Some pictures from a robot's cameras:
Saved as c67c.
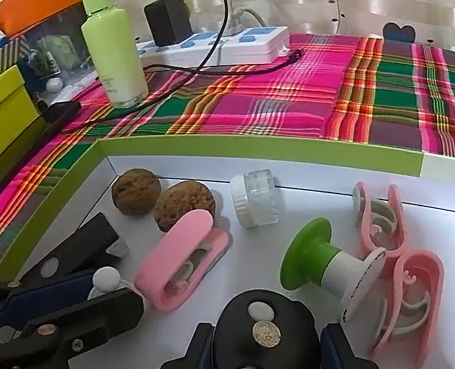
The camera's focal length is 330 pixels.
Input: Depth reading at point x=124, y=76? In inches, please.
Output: Somewhere near 12.6 inches.
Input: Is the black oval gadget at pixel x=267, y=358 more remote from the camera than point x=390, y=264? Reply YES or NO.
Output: NO
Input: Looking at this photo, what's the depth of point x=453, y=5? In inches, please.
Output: Somewhere near 12.6 inches.
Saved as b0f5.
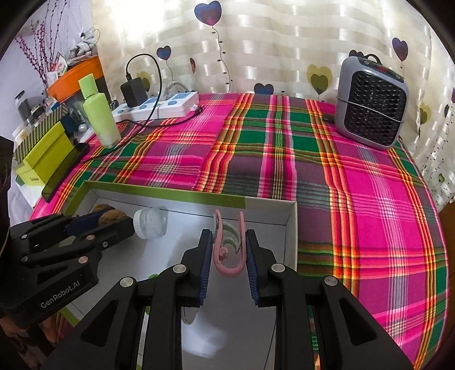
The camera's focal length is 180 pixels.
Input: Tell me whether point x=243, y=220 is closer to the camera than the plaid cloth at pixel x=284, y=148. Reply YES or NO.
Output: YES
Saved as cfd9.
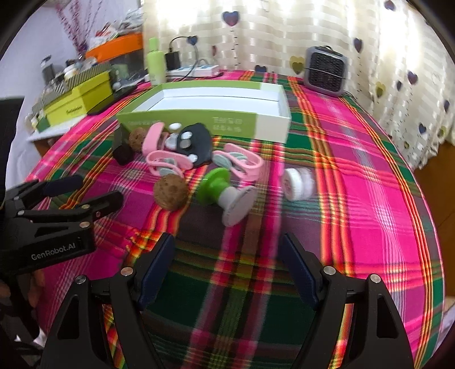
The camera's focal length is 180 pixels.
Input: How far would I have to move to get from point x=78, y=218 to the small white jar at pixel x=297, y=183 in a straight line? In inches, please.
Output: Close to 6.3 inches.
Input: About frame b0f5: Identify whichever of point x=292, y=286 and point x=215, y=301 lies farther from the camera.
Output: Point x=215, y=301 is deeper.
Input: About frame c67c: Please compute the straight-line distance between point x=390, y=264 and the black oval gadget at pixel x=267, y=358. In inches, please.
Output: Roughly 2.5 inches.
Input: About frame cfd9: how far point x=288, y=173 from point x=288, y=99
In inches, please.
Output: Approximately 9.8 inches.
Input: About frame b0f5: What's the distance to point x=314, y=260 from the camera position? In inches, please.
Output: 4.7 inches.
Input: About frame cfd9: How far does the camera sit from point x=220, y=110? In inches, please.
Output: Looks like 7.1 inches.
